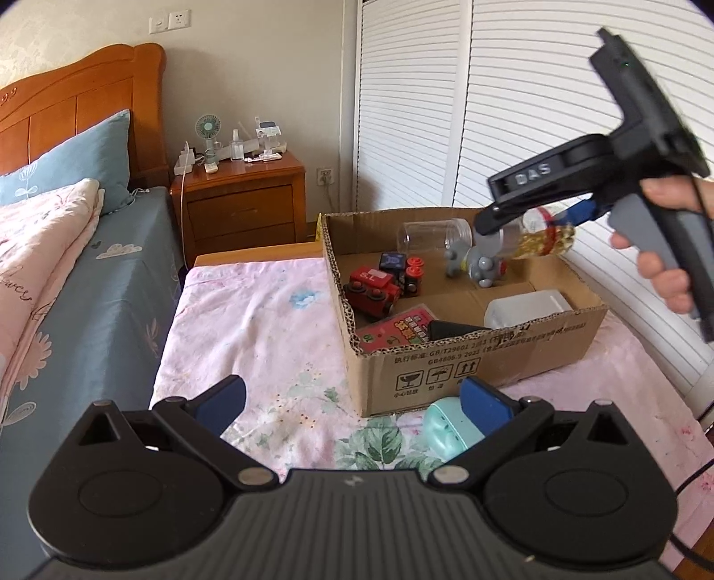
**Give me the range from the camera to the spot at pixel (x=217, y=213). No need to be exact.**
1054 mm

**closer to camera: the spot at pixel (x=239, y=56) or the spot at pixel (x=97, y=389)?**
the spot at pixel (x=97, y=389)

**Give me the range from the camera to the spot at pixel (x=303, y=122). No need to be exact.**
1337 mm

